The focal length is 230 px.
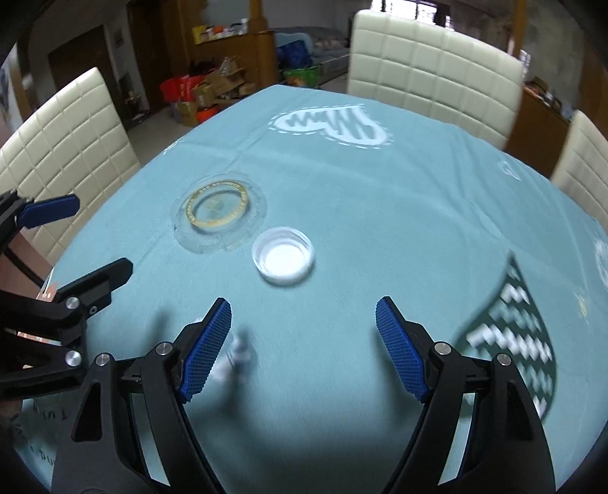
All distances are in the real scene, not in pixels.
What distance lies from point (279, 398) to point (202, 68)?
99.82 inches

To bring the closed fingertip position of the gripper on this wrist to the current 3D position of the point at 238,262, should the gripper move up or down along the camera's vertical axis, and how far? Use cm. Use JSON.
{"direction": "up", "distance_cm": 2.3}

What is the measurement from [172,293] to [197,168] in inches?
5.96

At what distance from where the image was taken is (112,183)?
451 millimetres

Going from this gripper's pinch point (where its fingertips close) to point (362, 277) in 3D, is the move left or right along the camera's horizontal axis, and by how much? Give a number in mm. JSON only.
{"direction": "right", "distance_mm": 39}

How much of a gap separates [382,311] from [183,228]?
0.554ft

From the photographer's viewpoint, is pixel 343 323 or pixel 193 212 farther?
pixel 193 212

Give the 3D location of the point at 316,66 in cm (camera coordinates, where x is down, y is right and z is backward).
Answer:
(-194.9, 14.1, -202.9)

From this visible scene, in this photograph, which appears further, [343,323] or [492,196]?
[492,196]

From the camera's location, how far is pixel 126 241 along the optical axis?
0.585ft

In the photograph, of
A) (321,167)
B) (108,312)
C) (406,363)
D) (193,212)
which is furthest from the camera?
(321,167)

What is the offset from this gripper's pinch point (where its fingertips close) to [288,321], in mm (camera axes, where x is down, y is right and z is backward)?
(11, -10, -10)

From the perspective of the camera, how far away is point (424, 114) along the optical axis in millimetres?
411

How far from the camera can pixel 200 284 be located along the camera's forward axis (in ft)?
0.505

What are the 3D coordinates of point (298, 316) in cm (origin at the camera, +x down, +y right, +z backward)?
(4.5, -0.3, -14.1)

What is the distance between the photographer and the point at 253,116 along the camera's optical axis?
31.6cm

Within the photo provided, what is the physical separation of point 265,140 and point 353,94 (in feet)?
1.070

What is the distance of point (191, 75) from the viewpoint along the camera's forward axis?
1.649 m

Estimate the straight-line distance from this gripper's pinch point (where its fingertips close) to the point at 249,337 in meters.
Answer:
0.040

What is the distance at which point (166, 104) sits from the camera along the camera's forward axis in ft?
8.481

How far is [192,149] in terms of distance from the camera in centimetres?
26.6

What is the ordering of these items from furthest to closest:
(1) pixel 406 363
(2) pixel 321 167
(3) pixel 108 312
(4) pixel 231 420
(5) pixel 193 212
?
1. (2) pixel 321 167
2. (5) pixel 193 212
3. (3) pixel 108 312
4. (4) pixel 231 420
5. (1) pixel 406 363

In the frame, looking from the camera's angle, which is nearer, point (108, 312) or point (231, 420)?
point (231, 420)

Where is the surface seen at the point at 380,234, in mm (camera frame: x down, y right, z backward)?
(-7, 60, -177)

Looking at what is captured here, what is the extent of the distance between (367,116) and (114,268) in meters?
0.360

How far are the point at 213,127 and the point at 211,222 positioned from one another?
20.2cm

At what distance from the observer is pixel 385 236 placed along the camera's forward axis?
17.6cm
